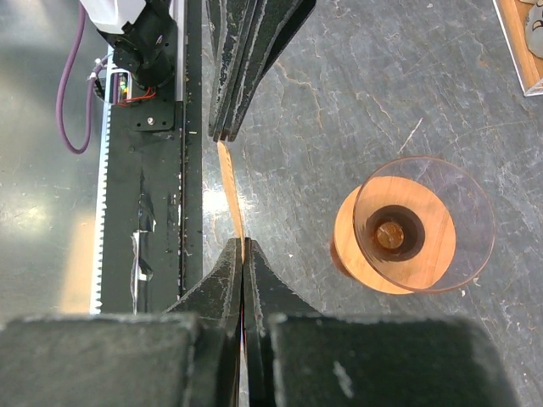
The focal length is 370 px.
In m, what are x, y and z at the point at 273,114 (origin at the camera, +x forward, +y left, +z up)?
(0.565, -0.002, 0.138)

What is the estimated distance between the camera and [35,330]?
0.106ft

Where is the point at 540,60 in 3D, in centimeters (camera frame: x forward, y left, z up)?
(56.2, -39.7, 21.1)

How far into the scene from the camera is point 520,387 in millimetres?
476

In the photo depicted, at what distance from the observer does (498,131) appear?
555mm

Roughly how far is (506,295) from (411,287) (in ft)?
0.737

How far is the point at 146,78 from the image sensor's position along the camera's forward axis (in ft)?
1.731

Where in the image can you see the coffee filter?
(232,192)

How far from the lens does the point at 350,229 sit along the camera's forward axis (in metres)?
0.379

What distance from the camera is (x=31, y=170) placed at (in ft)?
1.789

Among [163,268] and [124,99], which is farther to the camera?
[124,99]

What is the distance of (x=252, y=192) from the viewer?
53.7 centimetres

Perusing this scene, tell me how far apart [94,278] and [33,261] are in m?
0.099

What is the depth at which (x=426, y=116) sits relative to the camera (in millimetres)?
561

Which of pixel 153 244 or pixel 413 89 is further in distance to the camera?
pixel 413 89

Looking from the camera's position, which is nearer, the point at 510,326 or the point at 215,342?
the point at 215,342

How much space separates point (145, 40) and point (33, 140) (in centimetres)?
26.6

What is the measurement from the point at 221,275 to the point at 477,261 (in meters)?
0.280
